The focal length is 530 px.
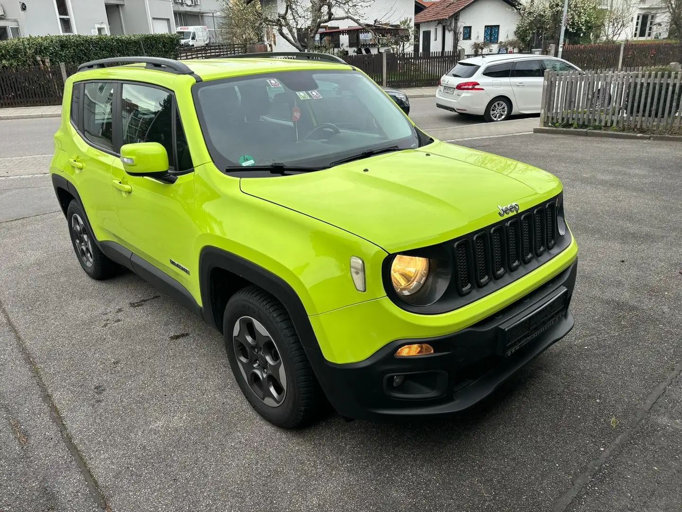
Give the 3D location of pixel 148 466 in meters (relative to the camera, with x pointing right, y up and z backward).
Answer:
(-0.99, -1.08, -2.72)

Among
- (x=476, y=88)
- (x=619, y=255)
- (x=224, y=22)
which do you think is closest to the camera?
(x=619, y=255)

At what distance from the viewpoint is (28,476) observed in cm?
269

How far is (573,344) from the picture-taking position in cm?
358

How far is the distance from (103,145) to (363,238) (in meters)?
2.77

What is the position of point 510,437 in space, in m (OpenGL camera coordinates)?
(0.89, -0.95, -2.78)

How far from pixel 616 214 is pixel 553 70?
7.56 metres

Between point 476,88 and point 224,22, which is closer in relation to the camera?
point 476,88

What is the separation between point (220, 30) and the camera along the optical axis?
3841 cm

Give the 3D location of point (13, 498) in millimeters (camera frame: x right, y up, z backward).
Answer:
(-1579, -1166, -2555)

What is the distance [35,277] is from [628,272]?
5.52m

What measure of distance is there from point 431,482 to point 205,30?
49019 mm

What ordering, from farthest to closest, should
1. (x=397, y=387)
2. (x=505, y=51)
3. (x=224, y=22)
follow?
(x=224, y=22) → (x=505, y=51) → (x=397, y=387)

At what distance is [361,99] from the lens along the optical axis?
12.3ft

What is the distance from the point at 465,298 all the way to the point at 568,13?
37854 mm

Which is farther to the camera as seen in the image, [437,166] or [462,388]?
[437,166]

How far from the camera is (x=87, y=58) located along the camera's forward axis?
2269cm

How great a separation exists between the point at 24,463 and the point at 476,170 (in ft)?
9.48

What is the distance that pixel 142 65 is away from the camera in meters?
4.12

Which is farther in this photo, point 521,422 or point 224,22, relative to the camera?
point 224,22

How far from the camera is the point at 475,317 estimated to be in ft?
7.65

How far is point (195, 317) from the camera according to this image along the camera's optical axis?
14.0 feet

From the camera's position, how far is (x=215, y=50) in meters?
31.9
